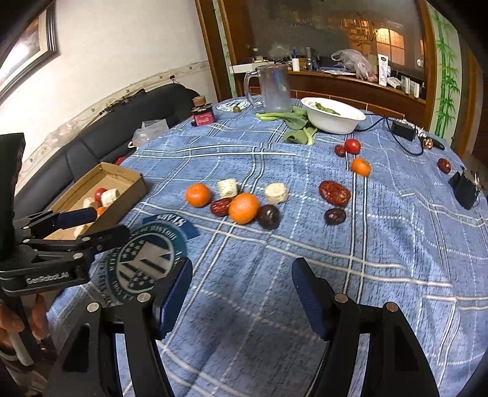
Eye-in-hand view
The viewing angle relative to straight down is 48 deg.
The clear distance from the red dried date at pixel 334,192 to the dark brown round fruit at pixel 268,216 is 67 mm.
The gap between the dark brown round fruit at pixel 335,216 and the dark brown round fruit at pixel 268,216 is 53 mm.
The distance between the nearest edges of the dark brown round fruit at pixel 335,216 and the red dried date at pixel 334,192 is 13 mm.
